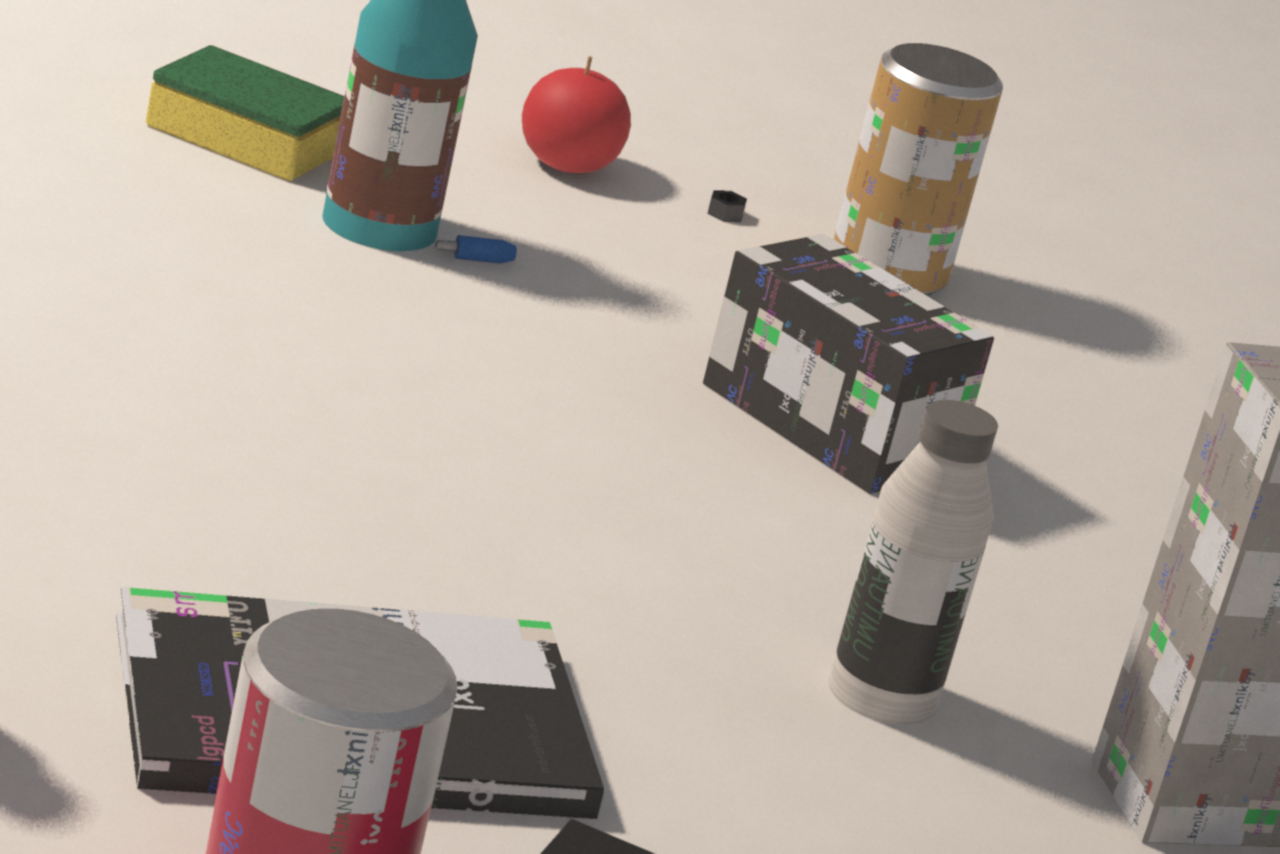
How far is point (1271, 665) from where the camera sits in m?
1.363

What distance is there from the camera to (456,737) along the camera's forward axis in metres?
1.327

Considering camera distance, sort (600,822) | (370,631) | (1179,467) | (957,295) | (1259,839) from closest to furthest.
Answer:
(370,631) → (600,822) → (1259,839) → (1179,467) → (957,295)

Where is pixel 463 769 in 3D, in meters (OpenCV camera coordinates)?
(-0.067, 0.130, 1.308)

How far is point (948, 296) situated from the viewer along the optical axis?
1847 mm

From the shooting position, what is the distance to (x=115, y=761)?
50.69 inches

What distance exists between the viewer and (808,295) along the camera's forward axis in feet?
5.327

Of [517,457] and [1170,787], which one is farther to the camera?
[517,457]

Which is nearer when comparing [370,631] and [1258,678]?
[370,631]

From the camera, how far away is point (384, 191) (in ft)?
5.676

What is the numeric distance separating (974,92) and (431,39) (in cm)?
29.0

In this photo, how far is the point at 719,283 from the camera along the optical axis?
1.798 m

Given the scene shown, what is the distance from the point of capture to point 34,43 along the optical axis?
74.32 inches

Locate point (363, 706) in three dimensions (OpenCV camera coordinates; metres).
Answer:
(-0.092, 0.093, 1.150)

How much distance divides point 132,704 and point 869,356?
0.434 meters

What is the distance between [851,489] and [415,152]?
28.9 centimetres

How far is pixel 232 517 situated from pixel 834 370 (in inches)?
12.27
